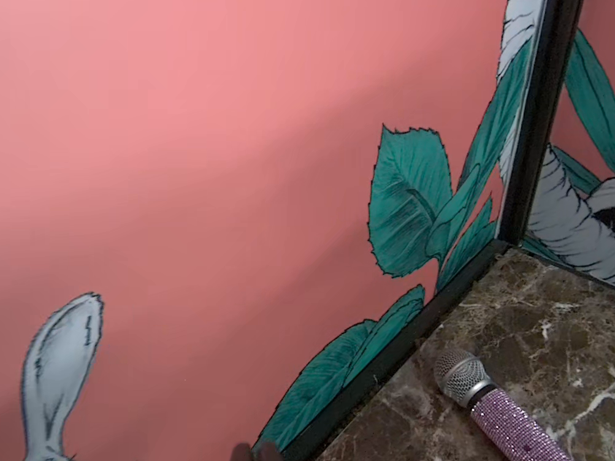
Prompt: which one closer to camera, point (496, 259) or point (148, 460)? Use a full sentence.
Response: Of point (496, 259) and point (148, 460), the lower depth value goes to point (148, 460).

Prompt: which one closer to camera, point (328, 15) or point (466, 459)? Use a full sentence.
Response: Of point (328, 15) and point (466, 459), the lower depth value goes to point (328, 15).

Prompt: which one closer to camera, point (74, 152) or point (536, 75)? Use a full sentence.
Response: Of point (74, 152) and point (536, 75), the lower depth value goes to point (74, 152).

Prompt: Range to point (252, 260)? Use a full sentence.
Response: Point (252, 260) sits 33.8 centimetres from the camera.

